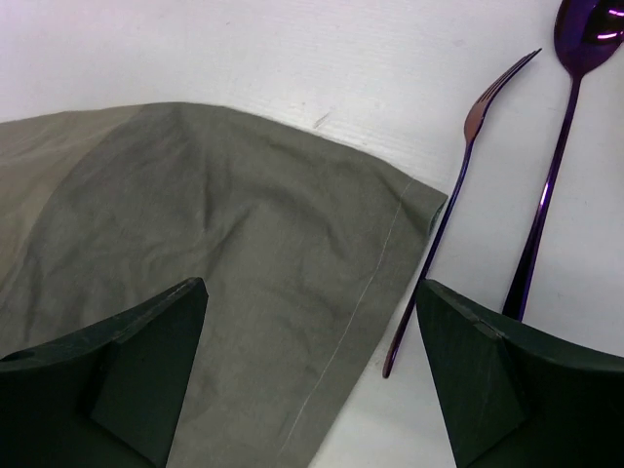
Query: If the picture were reflected across its vertical centre line, is the purple spoon @ (590,24) then to the left or right of the fork @ (473,124)? Format: JSON
Result: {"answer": "left"}
Query: Scanning the picture right to left like Arabic text, which would you reach first, the purple spoon @ (590,24) or the fork @ (473,124)? Format: JSON
Result: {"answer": "the purple spoon"}
